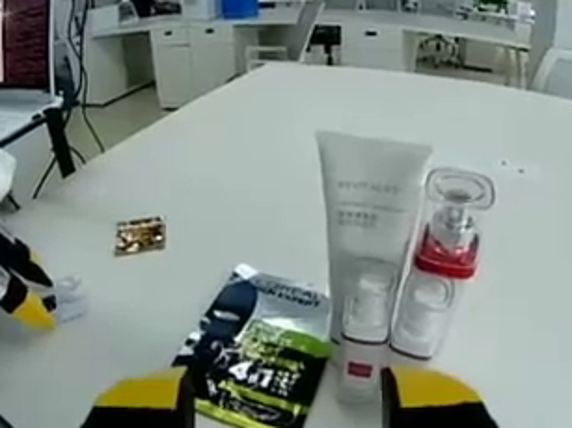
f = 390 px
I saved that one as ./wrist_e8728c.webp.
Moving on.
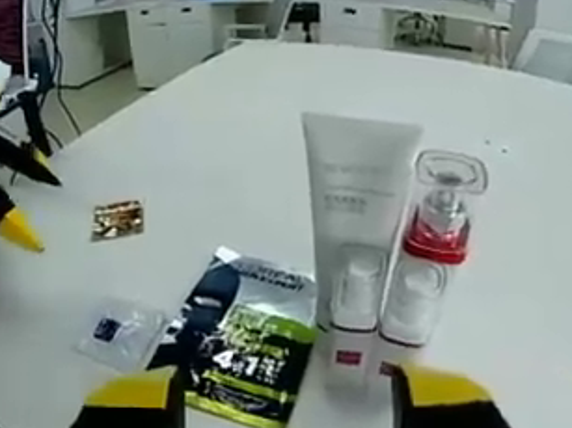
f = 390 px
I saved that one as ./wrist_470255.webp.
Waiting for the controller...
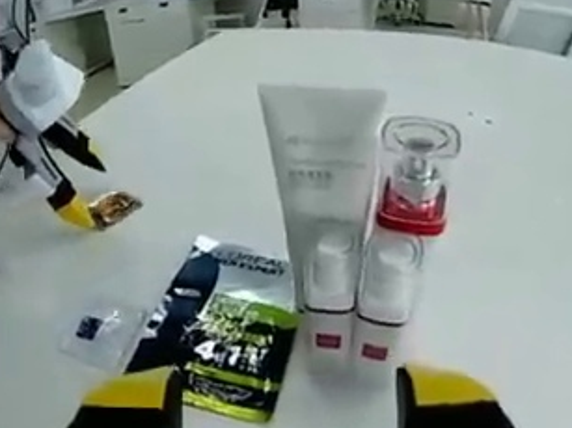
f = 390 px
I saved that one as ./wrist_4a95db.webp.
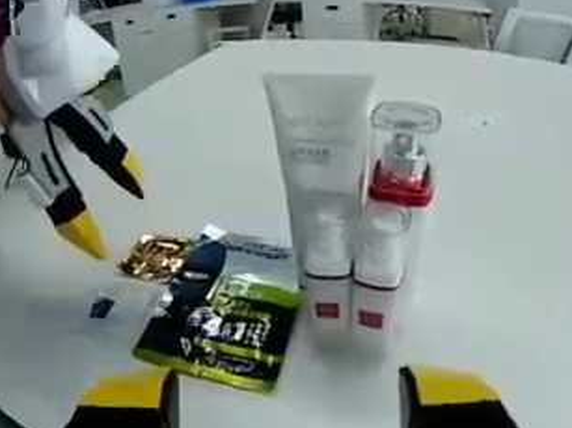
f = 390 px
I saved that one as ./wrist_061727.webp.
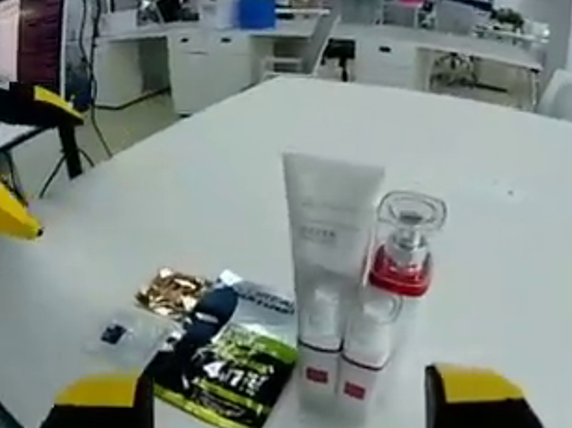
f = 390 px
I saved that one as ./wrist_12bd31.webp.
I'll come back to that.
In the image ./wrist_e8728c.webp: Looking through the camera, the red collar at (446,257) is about 20.3 centimetres away.
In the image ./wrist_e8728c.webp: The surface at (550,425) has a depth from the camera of 21.4 centimetres.
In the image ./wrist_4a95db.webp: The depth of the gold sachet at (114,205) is 42.8 centimetres.
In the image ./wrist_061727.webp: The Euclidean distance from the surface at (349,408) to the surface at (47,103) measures 28.5 centimetres.
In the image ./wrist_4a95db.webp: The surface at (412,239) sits 18.3 centimetres from the camera.
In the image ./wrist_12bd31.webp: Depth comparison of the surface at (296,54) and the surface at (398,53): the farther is the surface at (296,54).
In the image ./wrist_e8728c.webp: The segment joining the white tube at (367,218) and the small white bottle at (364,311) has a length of 5.1 centimetres.
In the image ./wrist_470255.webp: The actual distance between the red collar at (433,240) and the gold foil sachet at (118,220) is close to 36.3 centimetres.
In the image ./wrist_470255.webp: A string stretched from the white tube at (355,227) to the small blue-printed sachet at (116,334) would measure 22.6 centimetres.
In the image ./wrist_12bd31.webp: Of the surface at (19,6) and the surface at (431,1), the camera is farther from the surface at (431,1).
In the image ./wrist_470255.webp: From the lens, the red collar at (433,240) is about 19.9 centimetres away.
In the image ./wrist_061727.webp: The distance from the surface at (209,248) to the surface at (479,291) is 25.0 centimetres.
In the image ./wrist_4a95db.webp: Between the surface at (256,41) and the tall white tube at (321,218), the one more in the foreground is the tall white tube at (321,218).
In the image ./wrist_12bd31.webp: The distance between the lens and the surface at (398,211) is 21.6 centimetres.
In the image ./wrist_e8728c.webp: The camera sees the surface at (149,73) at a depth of 378.0 centimetres.
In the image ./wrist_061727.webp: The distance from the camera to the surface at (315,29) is 228.3 centimetres.
